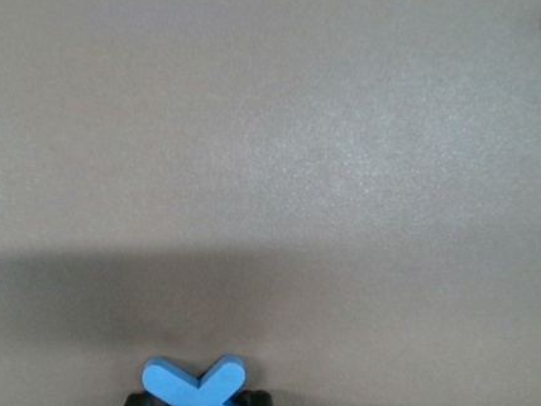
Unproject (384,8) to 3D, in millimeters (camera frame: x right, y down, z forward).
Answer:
(34, -58, 154)

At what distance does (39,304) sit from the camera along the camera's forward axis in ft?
0.48

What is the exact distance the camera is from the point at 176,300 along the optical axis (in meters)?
0.15

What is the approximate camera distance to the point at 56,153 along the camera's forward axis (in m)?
0.15

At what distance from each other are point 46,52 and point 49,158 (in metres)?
0.03

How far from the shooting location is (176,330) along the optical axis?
0.489 feet

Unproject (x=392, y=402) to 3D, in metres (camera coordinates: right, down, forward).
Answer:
(0.038, 0.062, 0.151)

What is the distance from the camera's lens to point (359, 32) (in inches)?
6.03

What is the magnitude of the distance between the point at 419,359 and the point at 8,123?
0.15 meters

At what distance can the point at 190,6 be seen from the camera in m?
0.15

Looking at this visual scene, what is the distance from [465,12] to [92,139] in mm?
119

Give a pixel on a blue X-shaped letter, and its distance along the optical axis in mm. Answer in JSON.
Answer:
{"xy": [197, 400], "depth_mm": 141}

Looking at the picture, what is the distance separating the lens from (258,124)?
0.15 meters

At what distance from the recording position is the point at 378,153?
0.15 m

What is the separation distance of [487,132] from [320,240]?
0.196 feet
